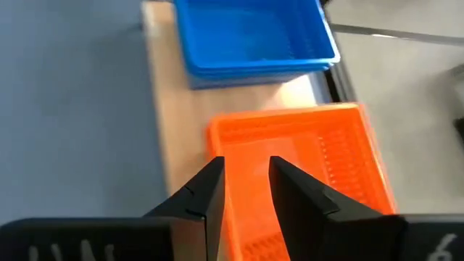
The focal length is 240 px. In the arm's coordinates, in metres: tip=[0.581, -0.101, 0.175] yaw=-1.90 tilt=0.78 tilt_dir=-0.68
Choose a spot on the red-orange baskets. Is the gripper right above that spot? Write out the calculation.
Red-orange baskets: pixel (312, 146)
Going straight down, the gripper lands at: (190, 196)
Offset right in the picture ≈ 0.122 m
Offset up in the picture ≈ 0.053 m
Picture right, in the arm's axes = (cos(yaw), sin(yaw)) = (cos(-1.90), sin(-1.90)) = (-0.323, -0.946)
Picture up, in the arm's axes = (-sin(yaw), cos(yaw)) = (0.946, -0.323)
Move = offset right * picture right + offset up * picture up = 0.122 * (-0.323, -0.946) + 0.053 * (0.946, -0.323) = (0.011, -0.133) m
Goal = tip + move = (0.581, -0.101) + (0.011, -0.133) = (0.592, -0.234) m
Distance to move = sqrt(0.011^2 + (-0.133)^2) = 0.133 m
Lined up (within 0.02 m)? 0.133 >= 0.02, so no
